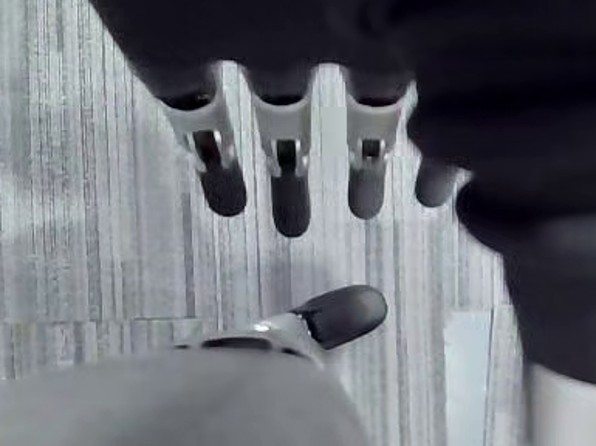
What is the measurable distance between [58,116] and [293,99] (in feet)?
1.834

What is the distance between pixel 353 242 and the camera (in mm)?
595

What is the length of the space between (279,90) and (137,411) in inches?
3.93

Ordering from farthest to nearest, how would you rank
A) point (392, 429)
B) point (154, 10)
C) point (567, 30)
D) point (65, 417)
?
point (392, 429) → point (65, 417) → point (154, 10) → point (567, 30)

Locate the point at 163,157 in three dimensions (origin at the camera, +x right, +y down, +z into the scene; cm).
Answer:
(-16.1, -7.7, 60.4)

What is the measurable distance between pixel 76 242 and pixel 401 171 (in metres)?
0.410

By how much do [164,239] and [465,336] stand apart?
1.319 ft

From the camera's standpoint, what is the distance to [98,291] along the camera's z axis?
0.574 meters

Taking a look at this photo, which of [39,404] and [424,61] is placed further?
[39,404]

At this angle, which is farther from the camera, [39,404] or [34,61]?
[34,61]

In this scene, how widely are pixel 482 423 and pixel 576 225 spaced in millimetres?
608

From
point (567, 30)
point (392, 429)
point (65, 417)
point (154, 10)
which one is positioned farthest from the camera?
point (392, 429)

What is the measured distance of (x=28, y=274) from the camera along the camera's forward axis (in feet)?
1.887

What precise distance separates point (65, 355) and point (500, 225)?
1.972 feet

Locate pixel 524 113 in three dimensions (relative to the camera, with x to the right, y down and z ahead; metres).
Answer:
(0.029, -0.014, 0.059)

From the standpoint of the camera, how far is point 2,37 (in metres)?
0.618

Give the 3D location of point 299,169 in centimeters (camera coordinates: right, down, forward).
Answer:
(0.1, -1.7, 15.9)

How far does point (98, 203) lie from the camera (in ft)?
1.940

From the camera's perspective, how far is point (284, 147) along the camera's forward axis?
0.494ft

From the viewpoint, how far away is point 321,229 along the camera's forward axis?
1.956 ft

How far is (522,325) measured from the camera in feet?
0.241

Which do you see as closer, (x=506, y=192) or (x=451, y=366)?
(x=506, y=192)

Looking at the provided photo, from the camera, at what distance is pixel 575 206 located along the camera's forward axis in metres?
0.059
